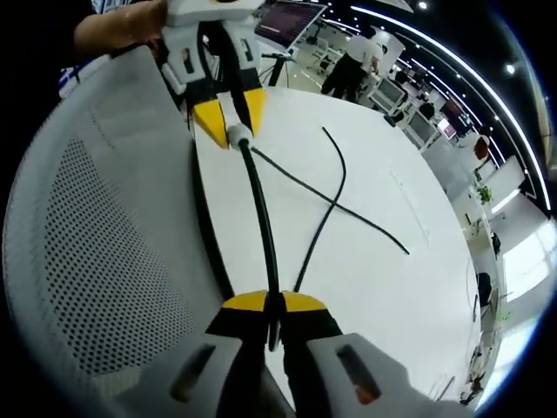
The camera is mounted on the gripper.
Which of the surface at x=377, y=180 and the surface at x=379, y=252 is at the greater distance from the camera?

The surface at x=377, y=180 is the farther one.

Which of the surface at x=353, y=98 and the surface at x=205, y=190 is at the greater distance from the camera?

The surface at x=353, y=98 is the farther one.

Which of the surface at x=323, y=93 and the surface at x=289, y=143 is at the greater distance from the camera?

The surface at x=323, y=93 is the farther one.

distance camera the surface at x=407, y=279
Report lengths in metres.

It's about 0.335 m away.

